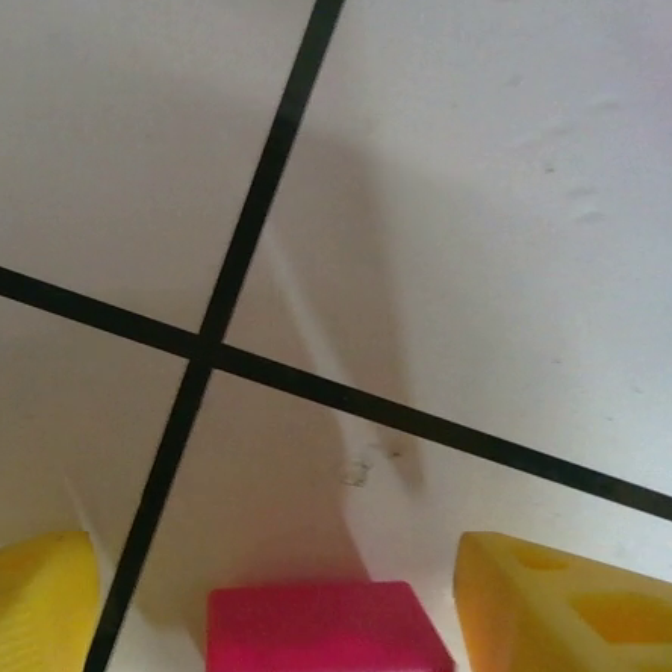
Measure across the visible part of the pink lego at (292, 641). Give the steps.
Physical size: about 3.2 cm
Edges: (208, 641), (441, 641)
Size in pixels = 441 - 208 = 233 px
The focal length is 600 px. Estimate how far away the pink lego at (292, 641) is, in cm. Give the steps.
Depth = focal length * physical size / size in pixels = 600 * 3.2 / 233 = 8.2 cm
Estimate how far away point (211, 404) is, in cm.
9.1
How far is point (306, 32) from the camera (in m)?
0.083
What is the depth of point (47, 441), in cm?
9.0
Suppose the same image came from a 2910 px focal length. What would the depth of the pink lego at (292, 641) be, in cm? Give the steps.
Depth = focal length * physical size / size in pixels = 2910 * 3.2 / 233 = 40.0 cm
